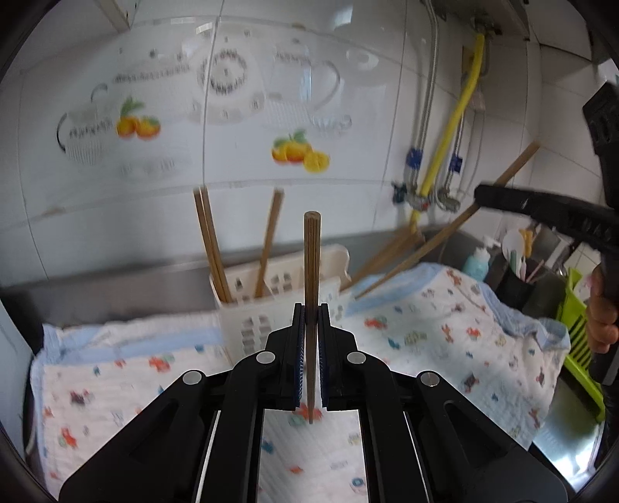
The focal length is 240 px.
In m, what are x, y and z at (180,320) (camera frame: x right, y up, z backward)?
(-0.215, -0.115, -0.336)

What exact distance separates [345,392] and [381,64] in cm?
46.5

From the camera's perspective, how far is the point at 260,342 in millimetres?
284

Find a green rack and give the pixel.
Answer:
(577, 328)

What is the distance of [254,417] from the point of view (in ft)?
0.17

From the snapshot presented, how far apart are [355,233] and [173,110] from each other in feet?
1.31

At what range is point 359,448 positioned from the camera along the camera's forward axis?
21.8 cm

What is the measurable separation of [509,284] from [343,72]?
2.031 feet

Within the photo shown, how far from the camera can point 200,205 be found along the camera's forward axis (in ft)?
0.76

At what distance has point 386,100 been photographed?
0.36 m

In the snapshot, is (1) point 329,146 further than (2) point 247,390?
Yes

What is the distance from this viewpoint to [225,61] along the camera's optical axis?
225mm

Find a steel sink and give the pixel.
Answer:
(452, 240)

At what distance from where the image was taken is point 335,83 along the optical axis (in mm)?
307

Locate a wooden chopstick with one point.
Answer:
(312, 267)

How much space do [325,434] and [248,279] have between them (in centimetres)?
22.6

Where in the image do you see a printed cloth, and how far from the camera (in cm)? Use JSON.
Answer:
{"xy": [444, 332], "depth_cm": 40.7}

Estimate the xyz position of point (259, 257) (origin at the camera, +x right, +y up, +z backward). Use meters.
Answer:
(-0.085, -0.012, -0.377)

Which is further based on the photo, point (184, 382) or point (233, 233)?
point (233, 233)

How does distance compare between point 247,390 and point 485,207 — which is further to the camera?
point 485,207

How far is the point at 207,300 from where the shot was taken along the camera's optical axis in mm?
364

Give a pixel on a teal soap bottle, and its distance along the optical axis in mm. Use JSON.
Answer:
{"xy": [477, 262], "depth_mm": 501}

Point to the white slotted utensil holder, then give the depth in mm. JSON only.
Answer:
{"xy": [271, 306], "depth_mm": 253}
